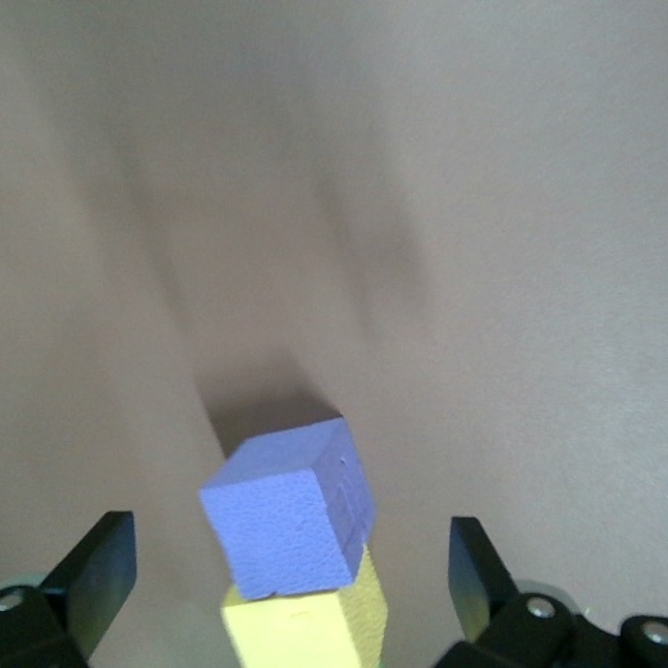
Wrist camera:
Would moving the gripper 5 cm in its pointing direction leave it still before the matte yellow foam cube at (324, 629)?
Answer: Yes.
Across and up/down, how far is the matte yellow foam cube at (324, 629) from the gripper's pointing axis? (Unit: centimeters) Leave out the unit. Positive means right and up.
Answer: 0.9, -7.6
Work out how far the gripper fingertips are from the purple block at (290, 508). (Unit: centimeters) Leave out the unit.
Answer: 6.6
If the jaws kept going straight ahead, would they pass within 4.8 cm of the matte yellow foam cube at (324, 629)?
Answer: No.
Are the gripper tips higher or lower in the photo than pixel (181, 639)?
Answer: Higher.
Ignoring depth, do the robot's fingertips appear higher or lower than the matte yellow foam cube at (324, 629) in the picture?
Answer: Higher.
